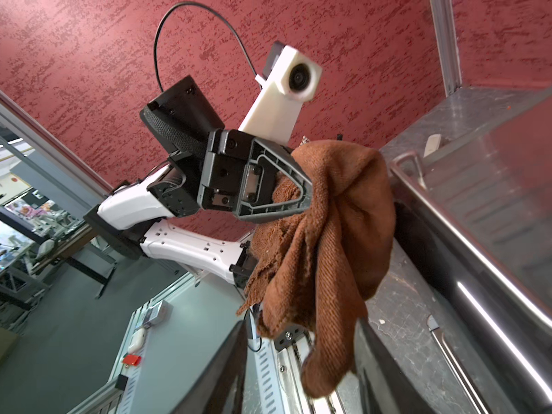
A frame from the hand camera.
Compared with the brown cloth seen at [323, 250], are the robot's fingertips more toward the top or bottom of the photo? Bottom.
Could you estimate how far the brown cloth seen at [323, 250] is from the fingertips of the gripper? 41 mm.
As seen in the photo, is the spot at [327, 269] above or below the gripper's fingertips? Above.
